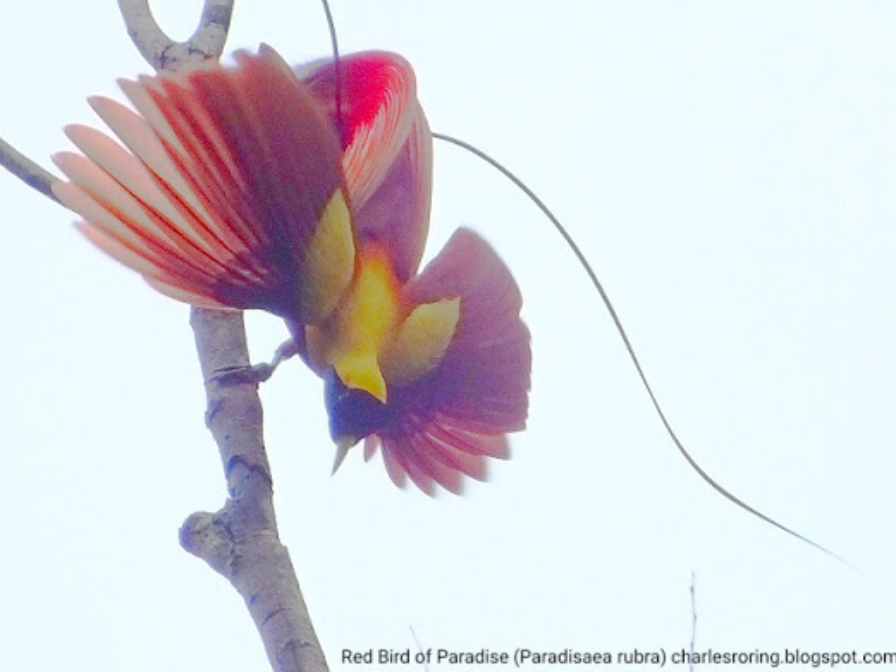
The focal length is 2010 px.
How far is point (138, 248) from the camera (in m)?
1.217
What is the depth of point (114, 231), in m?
1.205
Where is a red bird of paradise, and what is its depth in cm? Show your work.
Position in the image: (319, 244)
Edge pixels: (122, 83), (521, 427)
Size in the image = √((521 − 122)² + (427 − 83)²) = 527 px
True size ≈ 32.0 cm
Depth = focal length × true size ÷ size in the image = 2010 × 32.0 ÷ 527 = 122.0 cm
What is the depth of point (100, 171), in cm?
118.7
